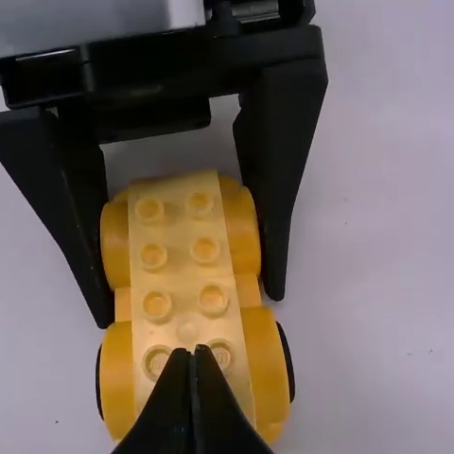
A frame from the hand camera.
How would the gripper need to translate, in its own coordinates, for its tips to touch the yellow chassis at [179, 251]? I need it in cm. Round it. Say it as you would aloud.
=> left: zero centimetres, then up: two centimetres, then forward: three centimetres
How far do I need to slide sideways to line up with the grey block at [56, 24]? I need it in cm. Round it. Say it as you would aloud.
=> left: two centimetres
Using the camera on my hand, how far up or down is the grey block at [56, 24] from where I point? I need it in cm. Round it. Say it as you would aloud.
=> up: eight centimetres
